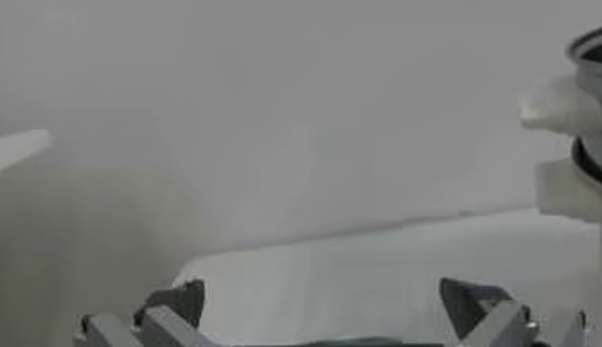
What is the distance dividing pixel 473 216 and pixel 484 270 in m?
0.133

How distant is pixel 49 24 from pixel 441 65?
47.7 centimetres

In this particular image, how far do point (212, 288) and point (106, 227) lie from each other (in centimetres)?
21.3

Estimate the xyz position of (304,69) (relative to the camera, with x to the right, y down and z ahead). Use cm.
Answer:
(0.4, -12.2, 68.7)

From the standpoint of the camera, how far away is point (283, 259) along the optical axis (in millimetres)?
695

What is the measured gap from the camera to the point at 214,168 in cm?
74.0

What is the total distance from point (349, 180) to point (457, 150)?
132 millimetres

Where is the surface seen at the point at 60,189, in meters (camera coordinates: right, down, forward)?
(-0.321, 0.021, 0.780)

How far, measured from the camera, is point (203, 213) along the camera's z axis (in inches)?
29.90

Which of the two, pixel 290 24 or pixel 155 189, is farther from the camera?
pixel 155 189

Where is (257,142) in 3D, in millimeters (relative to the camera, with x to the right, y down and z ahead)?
(-53, -38, 722)

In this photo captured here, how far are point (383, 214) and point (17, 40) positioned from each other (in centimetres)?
50.7

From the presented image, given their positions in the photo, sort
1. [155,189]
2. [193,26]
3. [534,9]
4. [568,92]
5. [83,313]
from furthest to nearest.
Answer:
1. [83,313]
2. [155,189]
3. [193,26]
4. [534,9]
5. [568,92]

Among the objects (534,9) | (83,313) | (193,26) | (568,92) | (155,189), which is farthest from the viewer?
(83,313)

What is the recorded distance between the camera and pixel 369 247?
0.683 meters

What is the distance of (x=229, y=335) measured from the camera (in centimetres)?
55.8

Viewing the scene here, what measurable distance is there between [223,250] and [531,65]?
1.426 feet

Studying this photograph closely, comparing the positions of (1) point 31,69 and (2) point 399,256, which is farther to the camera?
(1) point 31,69

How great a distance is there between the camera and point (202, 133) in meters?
0.729

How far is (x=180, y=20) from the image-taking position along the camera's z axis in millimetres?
692

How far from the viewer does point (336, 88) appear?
2.261ft

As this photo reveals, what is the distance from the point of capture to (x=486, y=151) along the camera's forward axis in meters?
0.686
